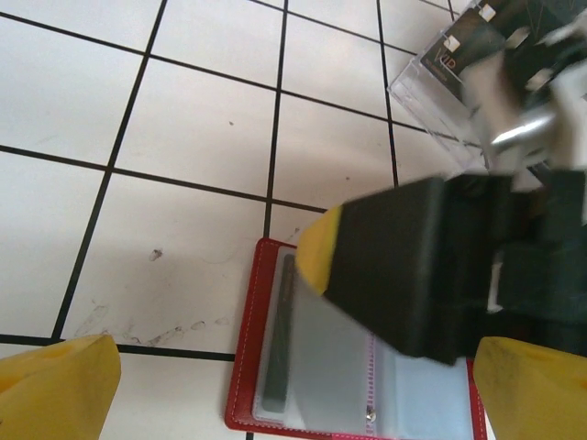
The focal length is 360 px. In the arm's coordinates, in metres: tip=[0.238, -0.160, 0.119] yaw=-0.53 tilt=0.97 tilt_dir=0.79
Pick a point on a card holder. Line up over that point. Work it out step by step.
Card holder: pixel (312, 358)
Spot straight below the gripper: (223, 377)
Offset right in the picture ≈ 0.048 m
Offset up in the picture ≈ 0.011 m
Picture right, in the arm's axes = (cos(yaw), sin(yaw)) = (cos(-0.53), sin(-0.53)) = (0.863, -0.506)
Picture up, in the arm's axes = (-sin(yaw), cos(yaw)) = (0.506, 0.863)
Move = offset right × picture right + offset up × picture up = 0.048 × (0.863, -0.506) + 0.011 × (0.506, 0.863) = (0.047, -0.015) m
New position = tip + move = (0.238, -0.160) + (0.047, -0.015) = (0.285, -0.175) m
Distance to move = √(0.047² + (-0.015)²) = 0.049 m
Lined up already (within 0.02 m)? 0.049 ≥ 0.02, so no
